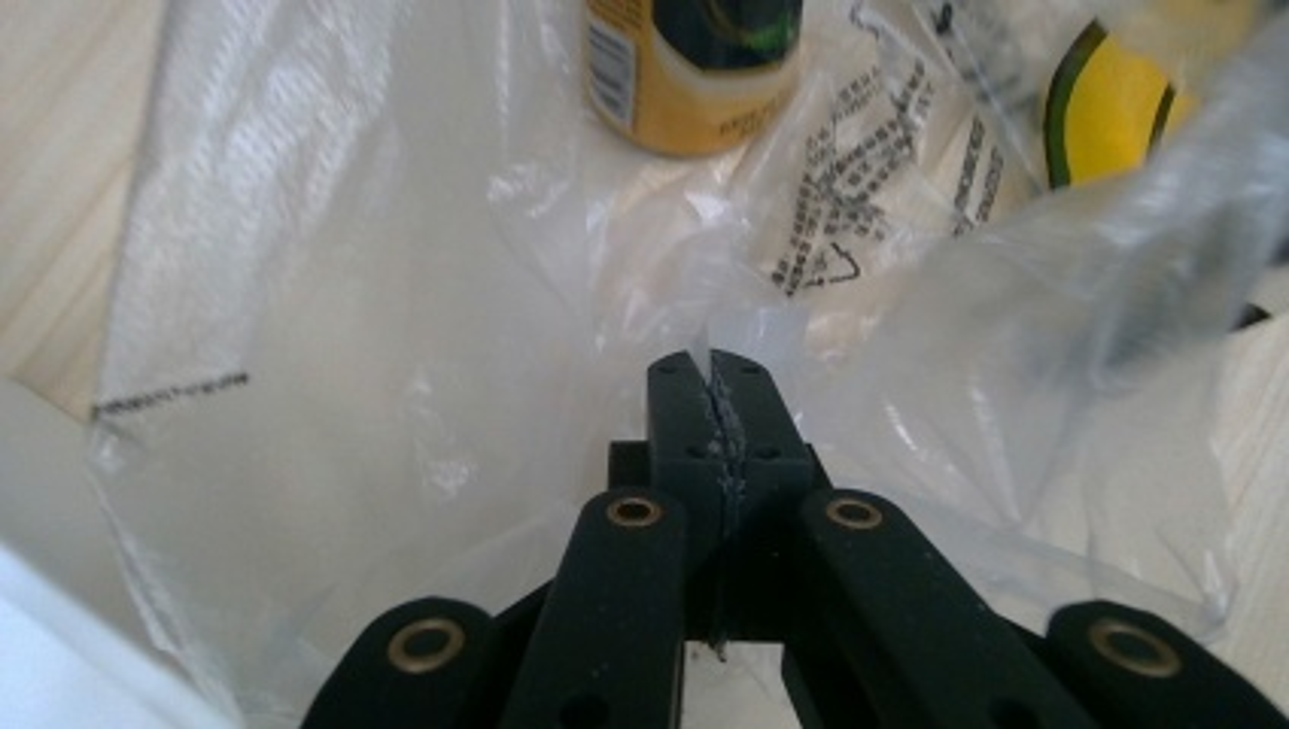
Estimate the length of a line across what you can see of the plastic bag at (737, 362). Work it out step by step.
Actual span ≈ 30.3 cm
Edges: (104, 362), (1214, 362)
Span in pixels = 1214 - 104 = 1110 px
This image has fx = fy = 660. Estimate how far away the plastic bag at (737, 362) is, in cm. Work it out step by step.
Distance from the camera = focal length × actual span / span in pixels = 660 × 30.3 / 1110 = 18.0 cm
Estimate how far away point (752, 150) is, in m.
0.18
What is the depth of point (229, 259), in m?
0.19
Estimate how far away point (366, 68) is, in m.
0.20
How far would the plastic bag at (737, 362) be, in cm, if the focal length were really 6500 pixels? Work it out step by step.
Distance from the camera = focal length × actual span / span in pixels = 6500 × 30.3 / 1110 = 177.4 cm
